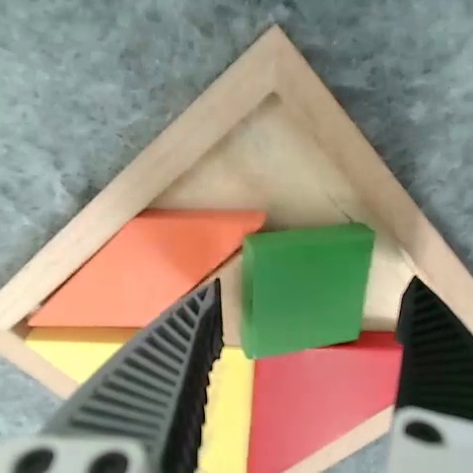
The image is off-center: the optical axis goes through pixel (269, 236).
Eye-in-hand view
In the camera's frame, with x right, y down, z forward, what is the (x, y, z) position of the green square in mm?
10, 10, 118
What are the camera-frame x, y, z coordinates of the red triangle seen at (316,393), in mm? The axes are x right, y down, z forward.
16, 51, 144
